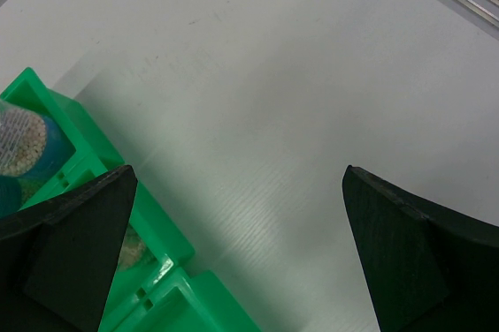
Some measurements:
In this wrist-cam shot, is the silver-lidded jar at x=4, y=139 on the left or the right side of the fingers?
For the silver-lidded jar at x=4, y=139, it's left.

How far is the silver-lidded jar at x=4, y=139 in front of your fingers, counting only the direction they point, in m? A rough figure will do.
0.08 meters.

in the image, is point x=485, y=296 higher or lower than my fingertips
Point x=485, y=296 is lower in the image.

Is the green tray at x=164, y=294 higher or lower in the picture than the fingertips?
The green tray at x=164, y=294 is lower in the picture.

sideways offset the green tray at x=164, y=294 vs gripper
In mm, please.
Close to 52 millimeters to the left.

